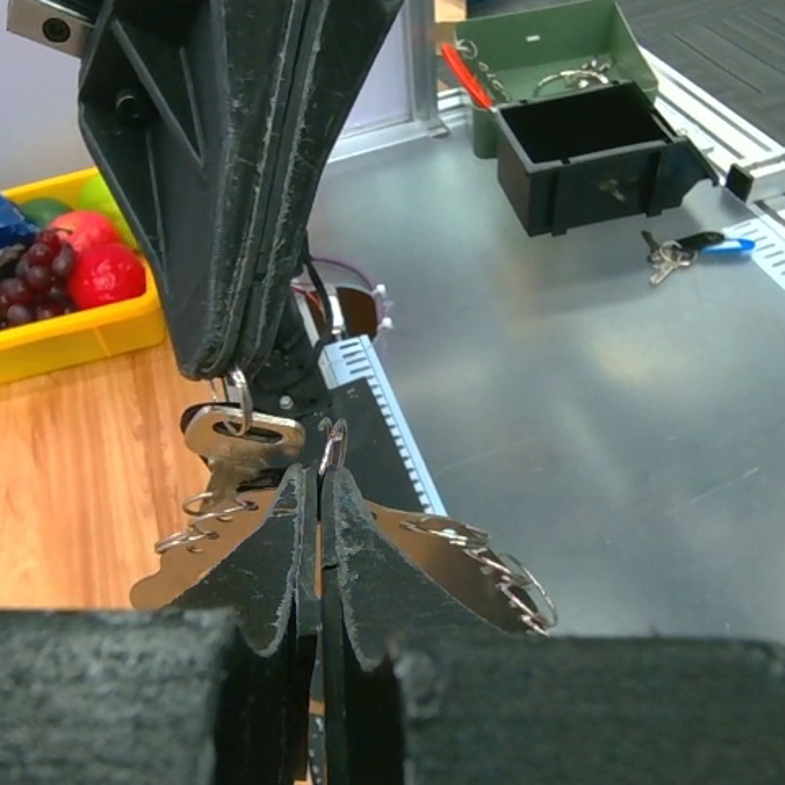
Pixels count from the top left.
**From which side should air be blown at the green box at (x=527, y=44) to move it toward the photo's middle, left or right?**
right

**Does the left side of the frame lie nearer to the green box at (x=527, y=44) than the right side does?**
no

